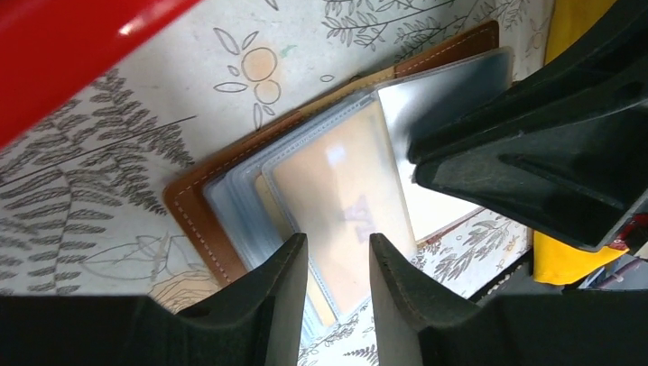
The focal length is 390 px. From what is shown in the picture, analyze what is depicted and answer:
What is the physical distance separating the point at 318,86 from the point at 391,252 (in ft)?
0.232

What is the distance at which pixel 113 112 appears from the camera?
116 millimetres

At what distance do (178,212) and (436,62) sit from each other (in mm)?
128

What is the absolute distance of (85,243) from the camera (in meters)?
0.124

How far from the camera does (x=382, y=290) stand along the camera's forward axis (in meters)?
0.104

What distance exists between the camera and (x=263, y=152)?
0.140m

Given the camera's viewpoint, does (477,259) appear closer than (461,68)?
No

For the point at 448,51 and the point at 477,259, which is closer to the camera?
the point at 448,51

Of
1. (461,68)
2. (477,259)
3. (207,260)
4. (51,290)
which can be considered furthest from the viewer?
(477,259)

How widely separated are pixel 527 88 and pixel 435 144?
4.3 centimetres

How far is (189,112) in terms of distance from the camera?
0.128 metres

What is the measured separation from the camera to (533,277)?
318 mm

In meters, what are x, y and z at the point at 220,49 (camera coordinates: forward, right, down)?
(0.126, -0.033, -0.043)

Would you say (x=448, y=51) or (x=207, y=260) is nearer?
(x=207, y=260)

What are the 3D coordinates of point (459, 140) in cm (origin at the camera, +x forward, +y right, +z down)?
(15.6, 5.6, -1.8)

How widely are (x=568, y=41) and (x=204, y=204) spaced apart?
0.215 m

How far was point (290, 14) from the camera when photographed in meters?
0.135

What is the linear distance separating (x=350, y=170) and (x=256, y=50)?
0.200ft

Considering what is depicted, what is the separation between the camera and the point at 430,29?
171 mm

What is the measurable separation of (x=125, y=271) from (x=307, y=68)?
3.76 inches

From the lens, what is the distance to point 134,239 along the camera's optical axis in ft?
0.432

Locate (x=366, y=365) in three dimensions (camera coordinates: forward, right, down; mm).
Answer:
(232, 26, 111)

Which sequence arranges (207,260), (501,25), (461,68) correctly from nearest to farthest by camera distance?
(207,260), (461,68), (501,25)
